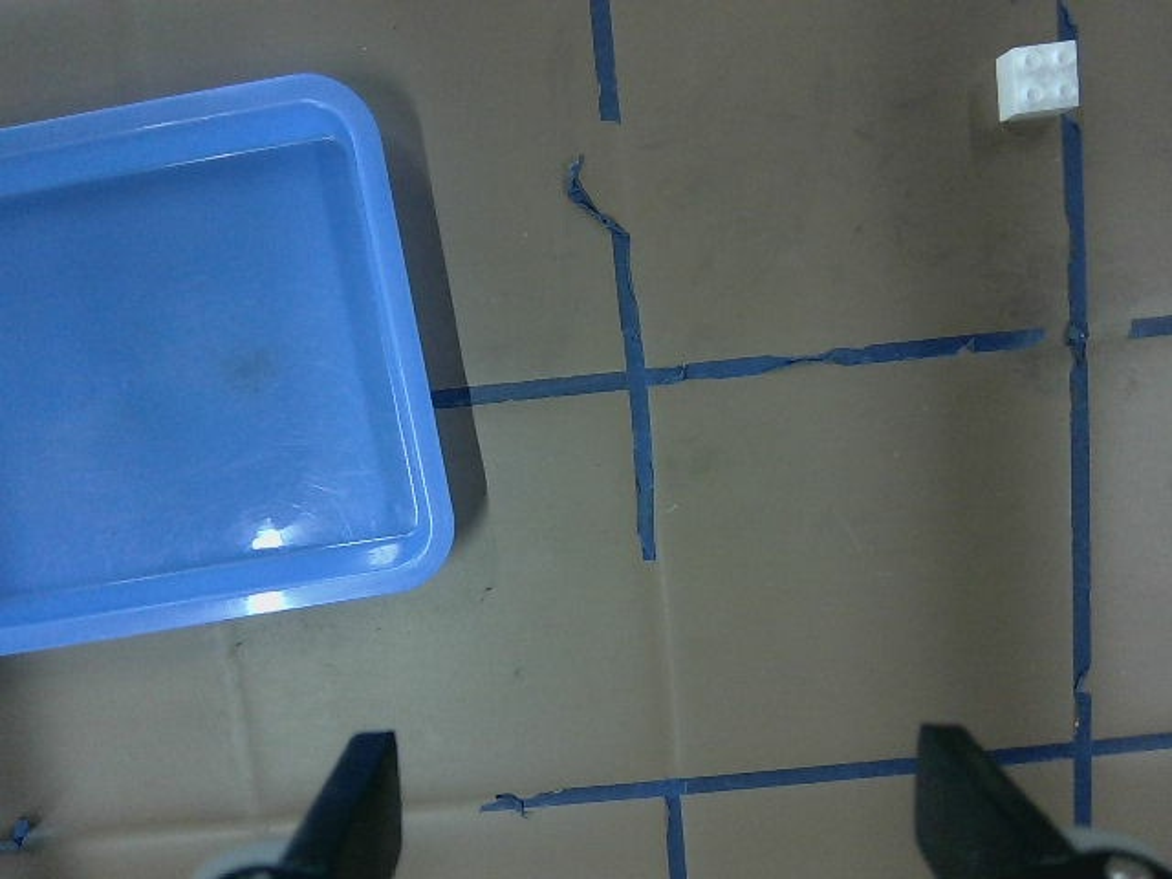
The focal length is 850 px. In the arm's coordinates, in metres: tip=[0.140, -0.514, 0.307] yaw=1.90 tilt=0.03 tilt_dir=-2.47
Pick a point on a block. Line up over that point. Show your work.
Block: pixel (1035, 74)
Where the gripper would land: (619, 498)
Offset right in the image: about 0.208 m
Offset up in the image: about 0.211 m
Image right, in the arm's axes = (cos(yaw), sin(yaw)) = (cos(1.90), sin(1.90)) = (-0.323, 0.946)
Image up, in the arm's axes = (-sin(yaw), cos(yaw)) = (-0.946, -0.323)
Move = offset right * image right + offset up * image up = 0.208 * (-0.323, 0.946) + 0.211 * (-0.946, -0.323) = (-0.267, 0.129) m
Target = tip + move = (0.140, -0.514) + (-0.267, 0.129) = (-0.127, -0.385) m
Length of the move = sqrt((-0.267)^2 + 0.129^2) = 0.297 m
Lined up before moving (within 0.02 m)? 0.297 >= 0.02, so no
